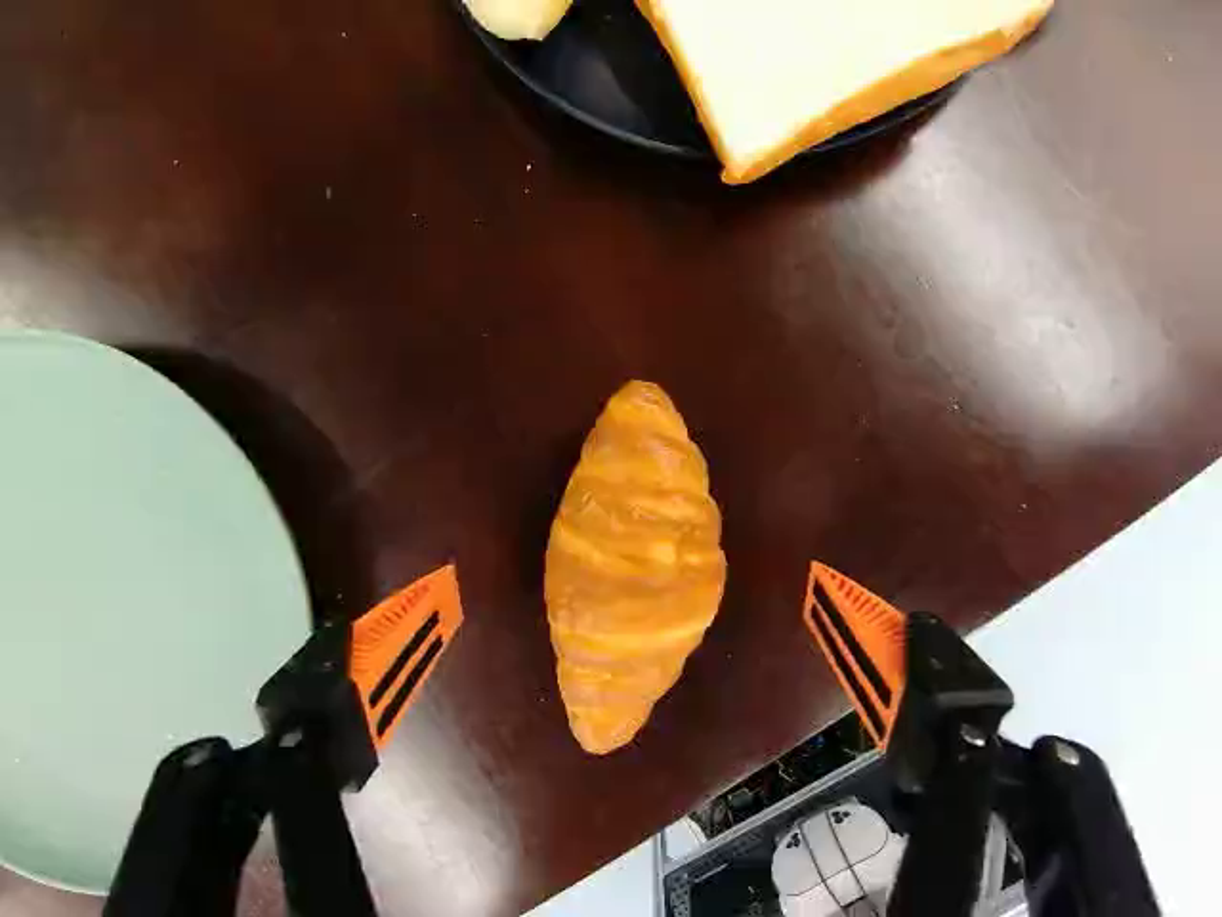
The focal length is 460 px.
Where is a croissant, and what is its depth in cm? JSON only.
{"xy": [634, 577], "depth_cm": 15.1}
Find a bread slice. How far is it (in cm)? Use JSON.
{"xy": [783, 75], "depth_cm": 14.7}
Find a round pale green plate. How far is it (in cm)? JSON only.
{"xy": [155, 602], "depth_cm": 19.6}
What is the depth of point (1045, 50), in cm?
17.9
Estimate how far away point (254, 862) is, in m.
0.21
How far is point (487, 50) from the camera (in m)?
0.18
